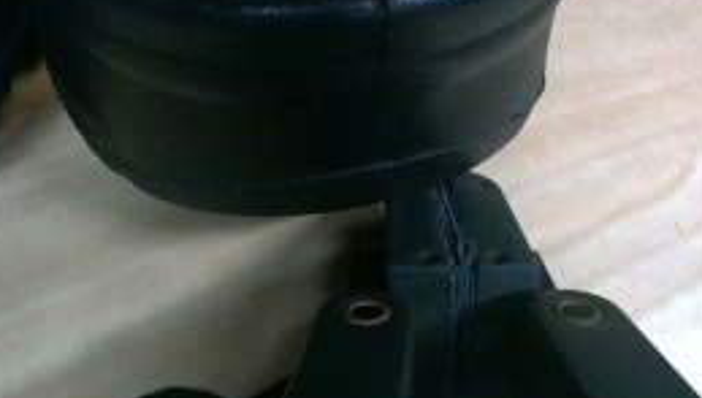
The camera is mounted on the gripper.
[request] What's the spatial distance between point (96, 193) and point (386, 320)? Use inches. Round it. Leave out the unit.
[reply] 3
[request] the depth at point (96, 193)? Use inches. Round it. Leave out the unit.
[reply] 4
[request] Point (242, 280) or point (386, 320), which one's closer?
[reply] point (386, 320)
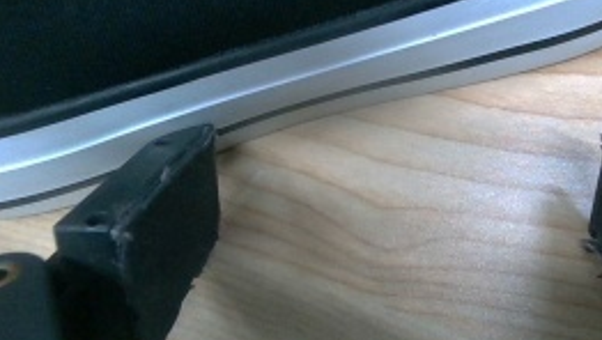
[request] What's the spatial distance between point (341, 221) and point (240, 187)? Use inches. Round it. Leave out the unit.
[reply] 1
[request] the depth at point (444, 279)? Use inches. Round it. Leave out the unit.
[reply] 4
[request] Point (65, 8) or point (240, 187), which one's closer?
[reply] point (65, 8)
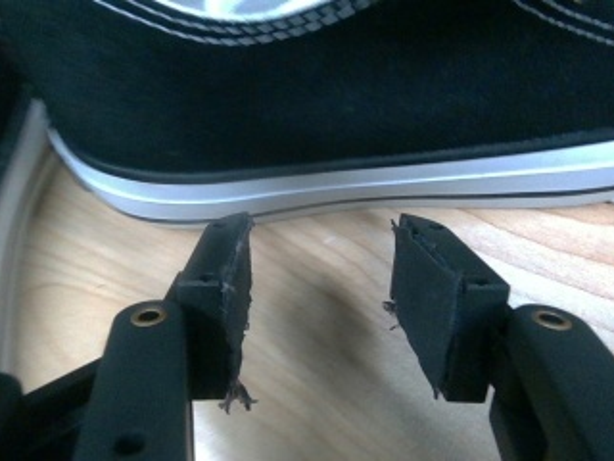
[request] What's the spatial distance between point (463, 54) and point (27, 369)? Use inches. Round it. Leave out the unit.
[reply] 5
[request] the depth at point (231, 48)? Use inches. Round it. Leave out the unit.
[reply] 3
[request] Point (208, 335) or point (463, 54), which one's closer?
[reply] point (208, 335)
